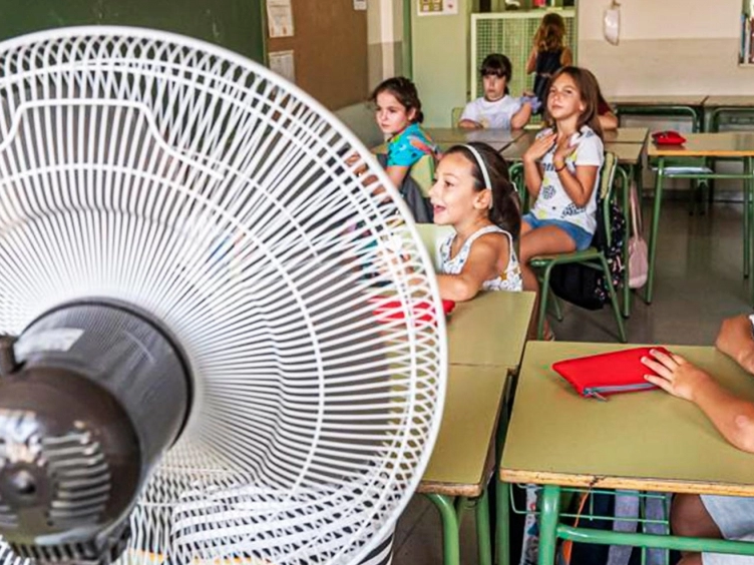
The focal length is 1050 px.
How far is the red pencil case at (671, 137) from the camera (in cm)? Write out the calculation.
Opposite edges: (651, 138), (686, 138)
Real span ~ 15.6 cm
Apparent span = 686 - 651 = 35 px
Distance from the camera = focal length * real span / apparent span = 1050 * 15.6 / 35 = 468.0 cm
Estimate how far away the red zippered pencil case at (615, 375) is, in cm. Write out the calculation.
Opposite edges: (552, 368), (664, 350)
Real span ~ 18.8 cm
Apparent span = sqrt((664 - 552)**2 + (368 - 350)**2) = 113 px
Distance from the camera = focal length * real span / apparent span = 1050 * 18.8 / 113 = 174.7 cm
